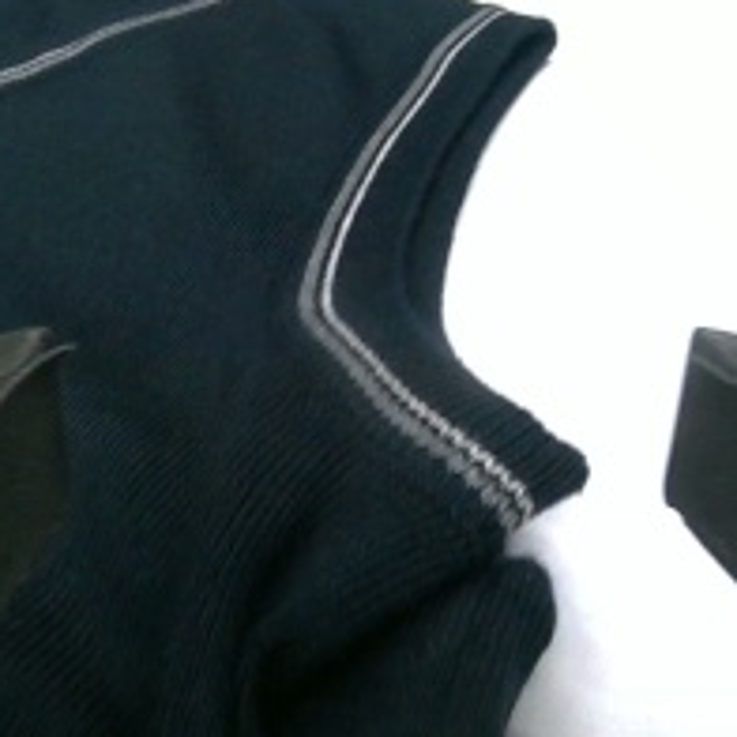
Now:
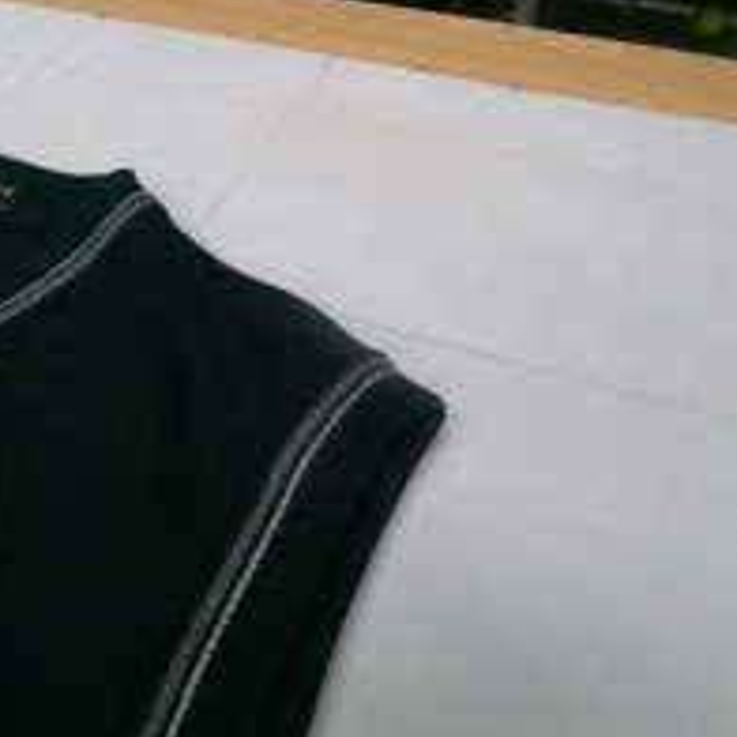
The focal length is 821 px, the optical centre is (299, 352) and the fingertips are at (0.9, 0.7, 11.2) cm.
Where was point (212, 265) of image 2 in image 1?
out of view
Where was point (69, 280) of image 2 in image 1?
out of view
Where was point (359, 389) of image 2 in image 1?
[479, 24]
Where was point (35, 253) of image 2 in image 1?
out of view
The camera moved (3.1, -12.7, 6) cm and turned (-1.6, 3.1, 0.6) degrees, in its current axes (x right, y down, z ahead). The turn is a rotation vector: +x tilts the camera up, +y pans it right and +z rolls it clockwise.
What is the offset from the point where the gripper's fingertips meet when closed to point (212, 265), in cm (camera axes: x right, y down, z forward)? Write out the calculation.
In image 1: out of view, so can't triangulate
Estimated depth ≈ 25.2 cm
Right of the camera = (x - centre x) × depth / focal length = (212 - 299) × 25.2 / 821 = -2.7 cm
Down from the camera = (y - centre y) × depth / focal length = (265 - 352) × 25.2 / 821 = -2.7 cm
From the fingertips = (right, down, depth) - fingertips = (-2.7, -2.7, 25.2) - (0.9, 0.7, 11.2) = (-3.6, -3.4, 14.0) cm
Is that point where the fingertips would close? no
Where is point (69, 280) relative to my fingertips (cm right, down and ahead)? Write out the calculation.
In image 1: out of view, so can't triangulate
Estimated depth ≈ 25.0 cm
Right of the camera = (x - centre x) × depth / focal length = (69 - 299) × 25.0 / 821 = -7.0 cm
Down from the camera = (y - centre y) × depth / focal length = (280 - 352) × 25.0 / 821 = -2.2 cm
From the fingertips = (right, down, depth) - fingertips = (-7.0, -2.2, 25.0) - (0.9, 0.7, 11.2) = (-7.9, -2.9, 13.8) cm
Is that point where the fingertips would close? no
